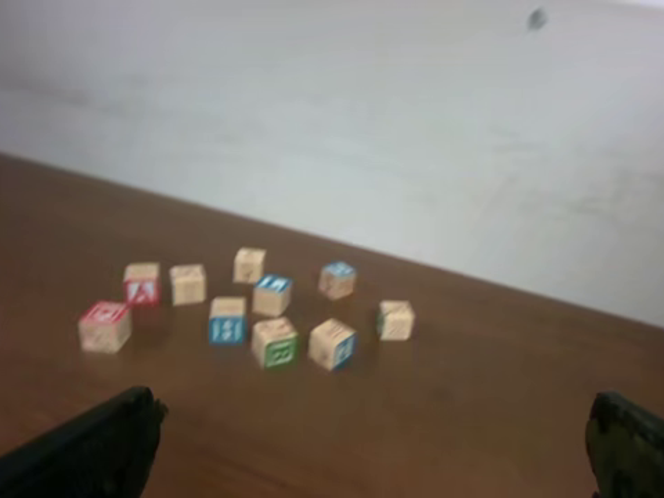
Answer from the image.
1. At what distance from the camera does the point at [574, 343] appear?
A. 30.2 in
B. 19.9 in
B
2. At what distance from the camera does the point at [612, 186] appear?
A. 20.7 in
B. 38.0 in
A
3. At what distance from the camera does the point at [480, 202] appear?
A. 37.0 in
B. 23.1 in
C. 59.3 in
B
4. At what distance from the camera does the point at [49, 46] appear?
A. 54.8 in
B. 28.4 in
B
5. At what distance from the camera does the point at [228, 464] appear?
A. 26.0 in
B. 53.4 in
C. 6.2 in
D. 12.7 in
D
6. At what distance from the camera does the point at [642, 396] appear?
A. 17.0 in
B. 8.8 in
A
